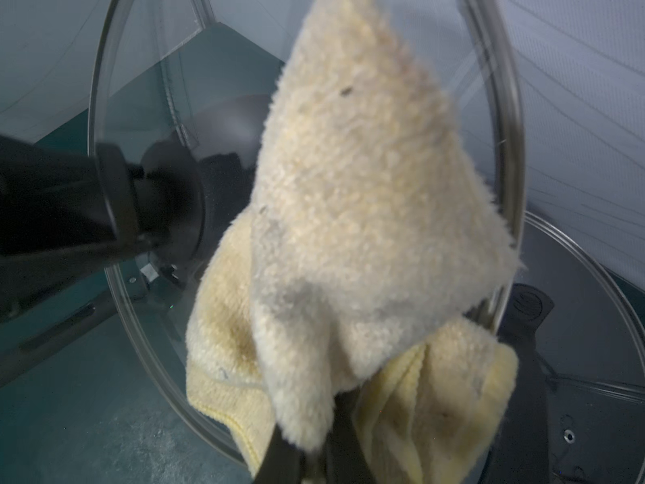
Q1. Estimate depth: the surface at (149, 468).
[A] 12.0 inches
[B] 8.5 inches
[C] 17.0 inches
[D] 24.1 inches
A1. A

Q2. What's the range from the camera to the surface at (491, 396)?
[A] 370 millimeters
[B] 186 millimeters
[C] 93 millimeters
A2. C

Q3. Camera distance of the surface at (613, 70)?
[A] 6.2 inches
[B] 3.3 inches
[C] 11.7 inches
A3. C

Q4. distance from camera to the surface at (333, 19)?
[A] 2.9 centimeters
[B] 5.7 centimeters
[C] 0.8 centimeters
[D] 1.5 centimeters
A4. B

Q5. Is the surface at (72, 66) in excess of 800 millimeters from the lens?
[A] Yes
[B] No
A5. B

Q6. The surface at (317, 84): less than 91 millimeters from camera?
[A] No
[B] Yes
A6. B

